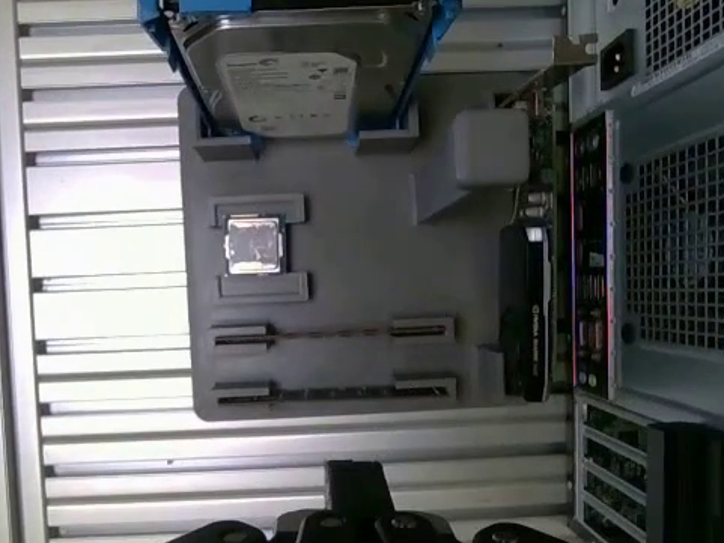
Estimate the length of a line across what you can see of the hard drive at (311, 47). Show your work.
Actual size ~ 11.0 cm
Opposite edges: (164, 51), (435, 44)
Size in the image = sqrt((435 - 164)**2 + (51 - 44)**2) = 271 px
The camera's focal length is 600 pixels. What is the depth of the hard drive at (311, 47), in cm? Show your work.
Distance = focal length * actual size / size in the image = 600 * 11.0 / 271 = 24.4 cm
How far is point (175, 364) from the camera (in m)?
0.375
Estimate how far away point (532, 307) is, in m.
0.297
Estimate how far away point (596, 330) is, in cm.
33.0
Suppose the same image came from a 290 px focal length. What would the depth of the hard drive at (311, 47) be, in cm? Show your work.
Distance = focal length * actual size / size in the image = 290 * 11.0 / 271 = 11.8 cm
